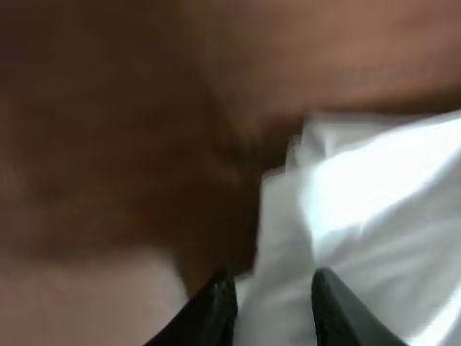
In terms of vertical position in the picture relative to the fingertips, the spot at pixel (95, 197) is further up.
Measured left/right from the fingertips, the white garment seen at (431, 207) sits 0.061 metres to the right.
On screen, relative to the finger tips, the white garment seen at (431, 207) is higher.
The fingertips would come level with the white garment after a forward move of 0.030 metres.
